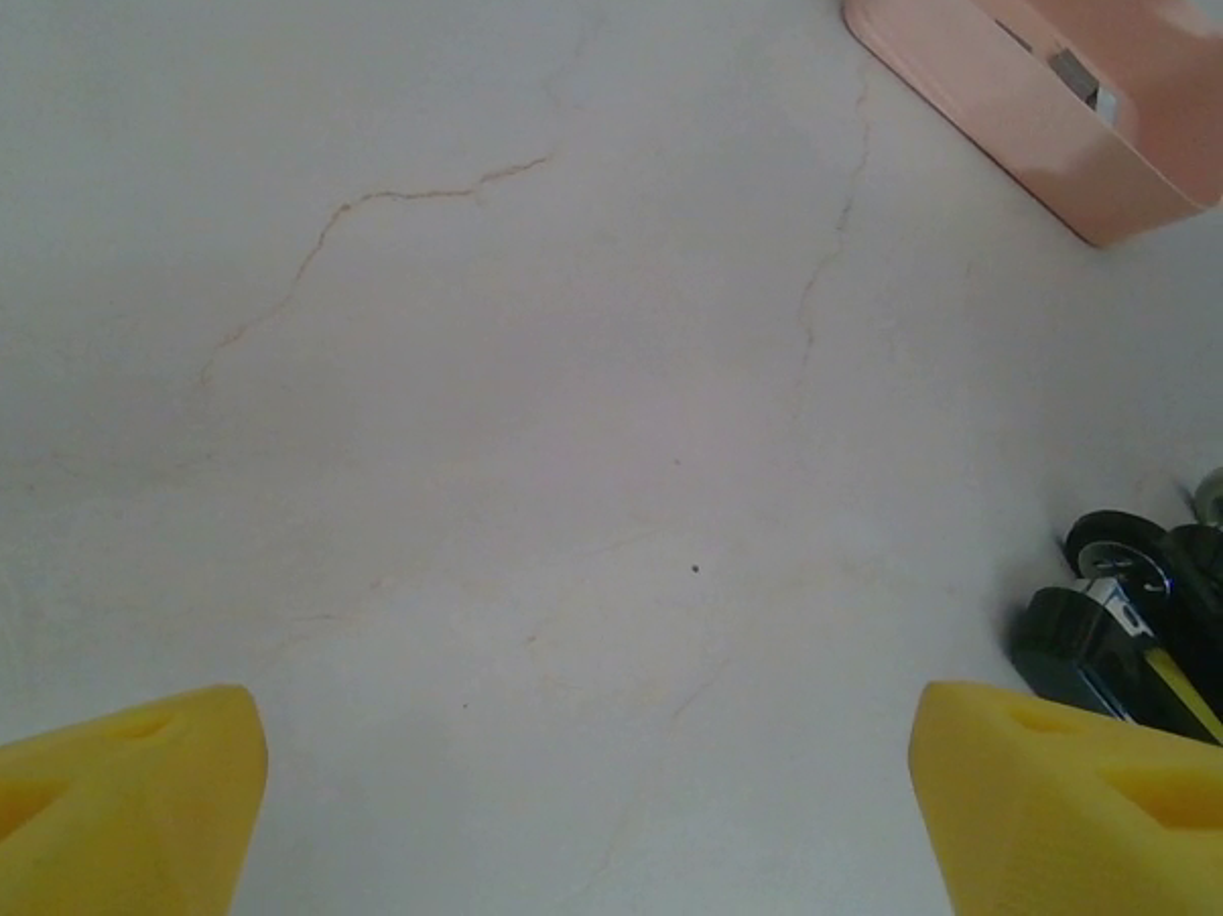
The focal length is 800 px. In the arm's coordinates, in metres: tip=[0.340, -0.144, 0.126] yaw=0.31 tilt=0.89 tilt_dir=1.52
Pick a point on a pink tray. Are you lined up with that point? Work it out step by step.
Pink tray: at (968, 21)
Going straight down, the gripper lands at: (402, 731)
Offset right in the image ~ 0.189 m
Offset up in the image ~ 0.255 m
Image right, in the arm's axes = (cos(yaw), sin(yaw)) = (cos(0.31), sin(0.31)) = (0.952, 0.305)
Image up, in the arm's axes = (-sin(yaw), cos(yaw)) = (-0.305, 0.952)
Move = offset right * image right + offset up * image up = 0.189 * (0.952, 0.305) + 0.255 * (-0.305, 0.952) = (0.102, 0.300) m
Goal = tip + move = (0.340, -0.144) + (0.102, 0.300) = (0.442, 0.156) m
Length of the move = sqrt(0.102**2 + 0.300**2) = 0.317 m
Lined up (within 0.02 m)? 0.317 >= 0.02, so no
